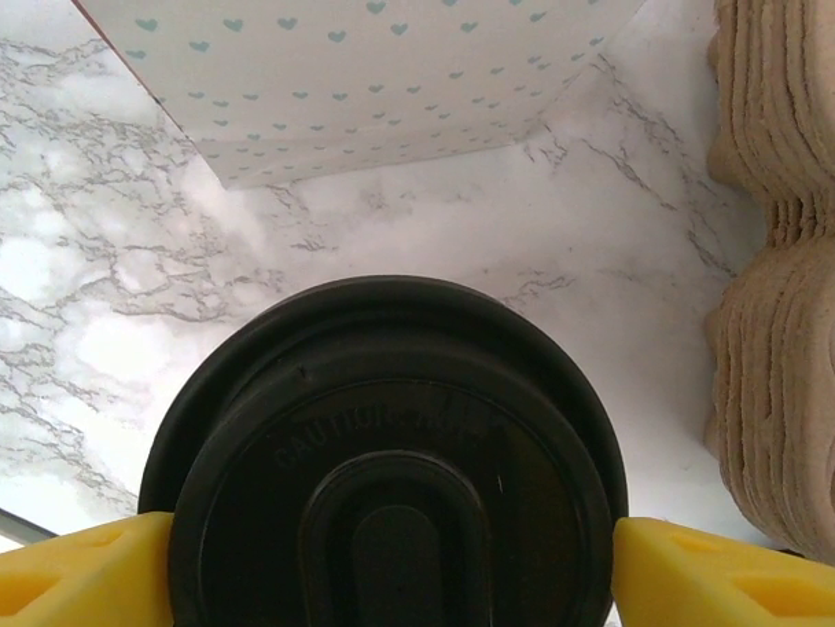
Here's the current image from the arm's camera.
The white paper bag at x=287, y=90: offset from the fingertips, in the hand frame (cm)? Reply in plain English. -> You'd move 2.6 cm to the left, 6.9 cm up and 6.7 cm forward.
